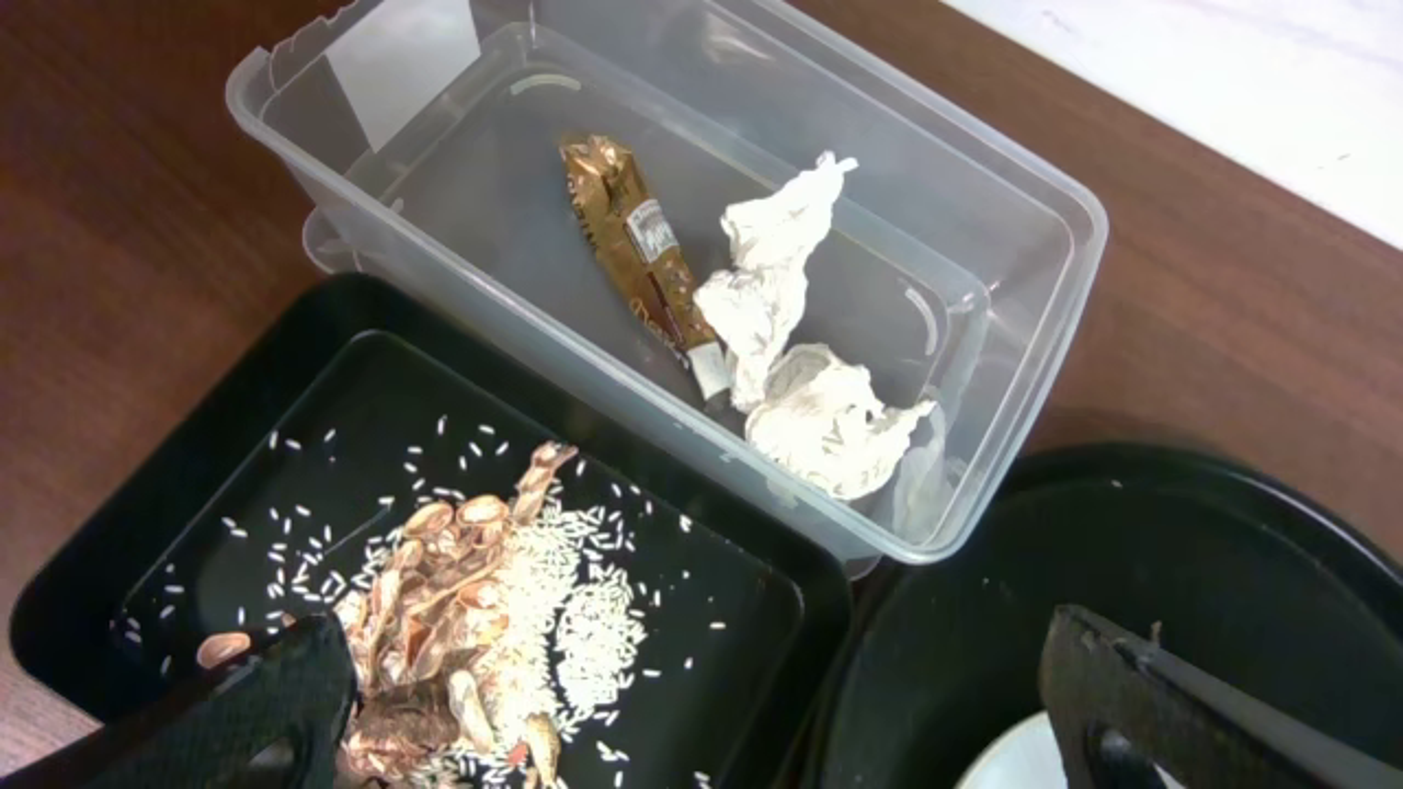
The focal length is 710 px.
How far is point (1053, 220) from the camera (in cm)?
31.6
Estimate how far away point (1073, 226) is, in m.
0.307
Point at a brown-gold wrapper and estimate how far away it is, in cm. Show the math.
Pixel: (630, 237)
Edges: (613, 281), (678, 249)
Span in pixels = sqrt((678 - 613)^2 + (281 - 249)^2) = 72 px
Physical span: about 3.6 cm
Distance = focal length * physical span / span in pixels = 710 * 3.6 / 72 = 35.5 cm
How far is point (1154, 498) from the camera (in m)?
0.370
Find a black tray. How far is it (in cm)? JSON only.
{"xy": [362, 369], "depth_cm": 33.3}
